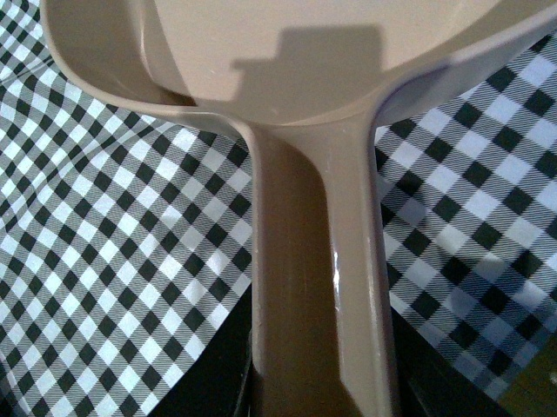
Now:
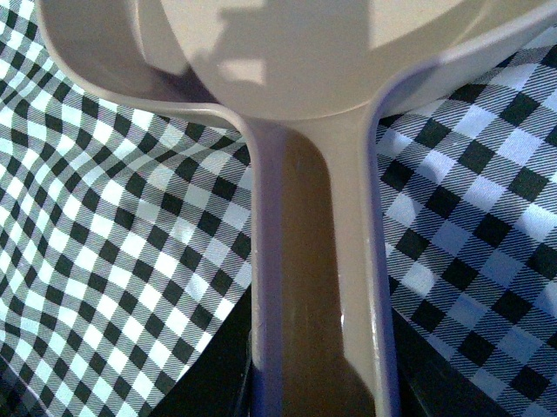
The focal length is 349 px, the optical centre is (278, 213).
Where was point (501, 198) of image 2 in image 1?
[389, 192]
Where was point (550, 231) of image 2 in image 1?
[420, 220]
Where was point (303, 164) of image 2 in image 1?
moved
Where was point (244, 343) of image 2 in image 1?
on the gripper
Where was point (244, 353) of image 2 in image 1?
on the gripper
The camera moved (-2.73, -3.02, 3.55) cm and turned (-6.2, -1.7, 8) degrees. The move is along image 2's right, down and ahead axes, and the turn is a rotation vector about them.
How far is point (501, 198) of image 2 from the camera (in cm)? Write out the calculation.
In image 1: (389, 192)
Lens distortion: small
With the camera's turn undone = (389, 192) rotated by (6.2, 1.7, -8) degrees = (395, 137)
Parallax in x = 395 − 501 = -106 px
Pixels from centre = 395 − 278 = 117 px
Depth = (focal length × move right − pixels from centre × move ahead) ÷ parallax = (349 × (-2.73) − 117 × 3.55) ÷ (-106) = (-952.77 − 415.35) ÷ (-106) = -1368.12 ÷ (-106) = 12.9 cm
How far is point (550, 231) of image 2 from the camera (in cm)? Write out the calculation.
In image 1: (420, 220)
Lens distortion: small
With the camera's turn undone = (420, 220) rotated by (6.2, 1.7, -8) degrees = (430, 161)
Parallax in x = 430 − 550 = -120 px
Pixels from centre = 430 − 278 = 152 px
Depth = (focal length × move right − pixels from centre × move ahead) ÷ parallax = (349 × (-2.73) − 152 × 3.55) ÷ (-120) = (-952.77 − 539.6) ÷ (-120) = -1492.37 ÷ (-120) = 12.4 cm
